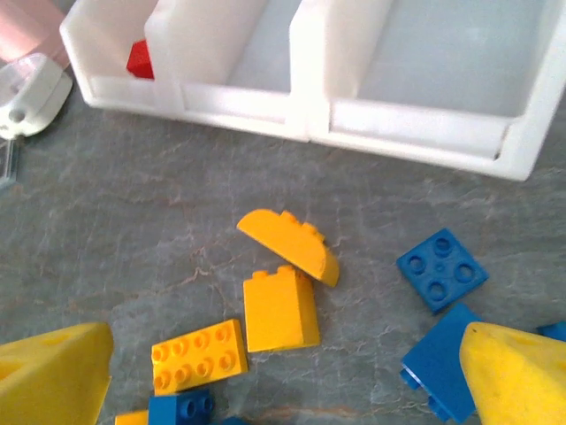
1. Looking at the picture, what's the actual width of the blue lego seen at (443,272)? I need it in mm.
32 millimetres
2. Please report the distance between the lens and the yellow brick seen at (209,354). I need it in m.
0.213 metres
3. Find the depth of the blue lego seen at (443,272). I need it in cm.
17.1 centimetres
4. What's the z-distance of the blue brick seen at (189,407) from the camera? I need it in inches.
7.6 inches
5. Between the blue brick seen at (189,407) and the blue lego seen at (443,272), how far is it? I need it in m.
0.157 metres
